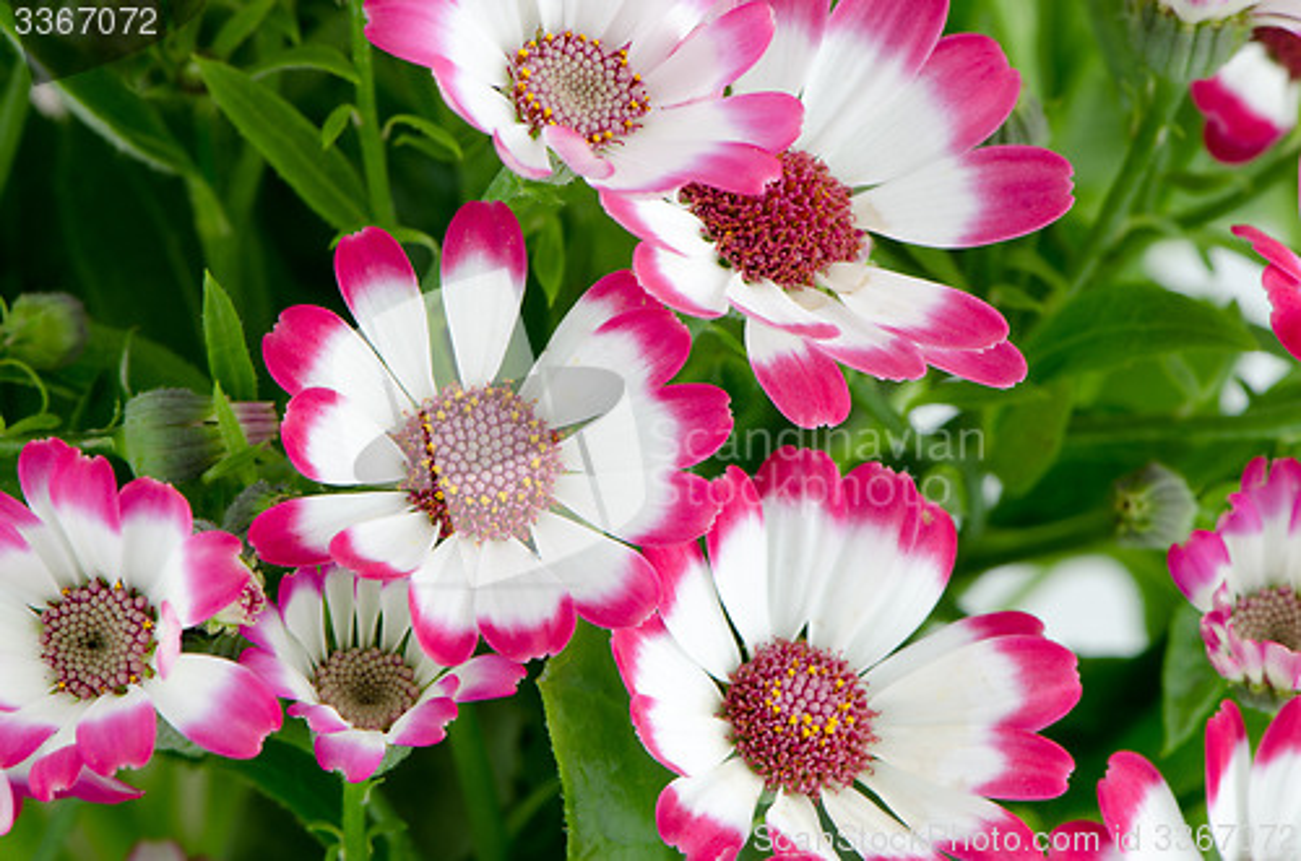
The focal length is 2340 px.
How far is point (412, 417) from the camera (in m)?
0.224
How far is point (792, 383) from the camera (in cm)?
21.3
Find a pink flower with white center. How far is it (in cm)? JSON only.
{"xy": [490, 443], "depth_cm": 22.3}
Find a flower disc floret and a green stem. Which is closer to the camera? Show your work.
Flower disc floret: at (781, 222), depth ≈ 22.9 cm
Green stem: at (1127, 178), depth ≈ 26.2 cm
Comparison: 22.9 < 26.2
Closer: flower disc floret
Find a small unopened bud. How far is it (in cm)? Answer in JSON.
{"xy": [186, 433], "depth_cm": 21.7}
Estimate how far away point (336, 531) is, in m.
0.209
